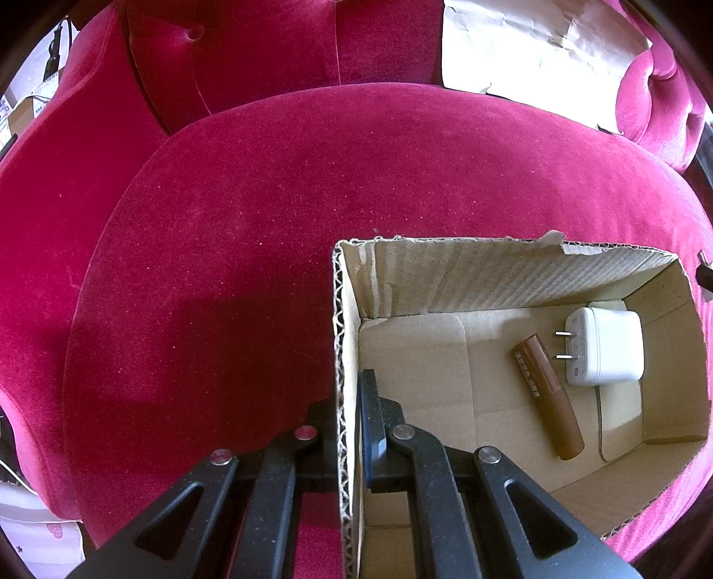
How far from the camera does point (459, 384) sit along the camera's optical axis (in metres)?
0.125

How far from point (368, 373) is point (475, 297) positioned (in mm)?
62

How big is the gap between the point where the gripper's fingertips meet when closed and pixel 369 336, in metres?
0.023

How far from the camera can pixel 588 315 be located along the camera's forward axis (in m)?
0.106

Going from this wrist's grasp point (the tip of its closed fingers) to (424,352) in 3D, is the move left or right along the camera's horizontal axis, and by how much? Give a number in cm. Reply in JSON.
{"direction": "right", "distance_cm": 3.6}

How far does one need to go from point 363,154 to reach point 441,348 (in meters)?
0.154

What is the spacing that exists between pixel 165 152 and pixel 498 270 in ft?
1.192

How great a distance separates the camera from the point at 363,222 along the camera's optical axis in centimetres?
16.5

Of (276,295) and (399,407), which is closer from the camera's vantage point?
(399,407)

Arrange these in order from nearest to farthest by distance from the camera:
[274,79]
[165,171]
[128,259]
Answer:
[128,259]
[165,171]
[274,79]

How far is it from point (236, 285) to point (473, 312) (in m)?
0.137

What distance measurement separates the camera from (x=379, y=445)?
0.076 m

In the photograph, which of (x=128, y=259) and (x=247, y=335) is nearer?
(x=247, y=335)

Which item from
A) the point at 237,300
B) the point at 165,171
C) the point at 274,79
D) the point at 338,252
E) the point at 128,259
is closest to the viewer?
the point at 338,252

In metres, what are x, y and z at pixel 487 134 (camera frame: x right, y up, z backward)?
(0.124, 0.158, -0.191)

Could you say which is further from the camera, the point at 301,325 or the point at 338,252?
the point at 301,325

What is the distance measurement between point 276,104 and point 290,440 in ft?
1.061

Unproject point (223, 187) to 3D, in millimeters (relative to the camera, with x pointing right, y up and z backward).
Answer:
(-105, 98, -191)

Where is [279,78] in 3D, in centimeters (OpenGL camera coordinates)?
(-9.2, 28.8, -24.8)

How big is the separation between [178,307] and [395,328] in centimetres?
13.7

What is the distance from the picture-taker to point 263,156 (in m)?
0.200

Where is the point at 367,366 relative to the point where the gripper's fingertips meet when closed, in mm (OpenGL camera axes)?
(8, 6, -2)

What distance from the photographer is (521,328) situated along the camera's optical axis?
131 mm

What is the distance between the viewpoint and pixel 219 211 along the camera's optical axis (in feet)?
0.593

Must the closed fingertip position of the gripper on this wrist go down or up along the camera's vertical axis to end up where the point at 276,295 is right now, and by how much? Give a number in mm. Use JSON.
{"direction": "up", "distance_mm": 41}

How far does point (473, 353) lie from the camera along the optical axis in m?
0.130

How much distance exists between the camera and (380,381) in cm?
13.0
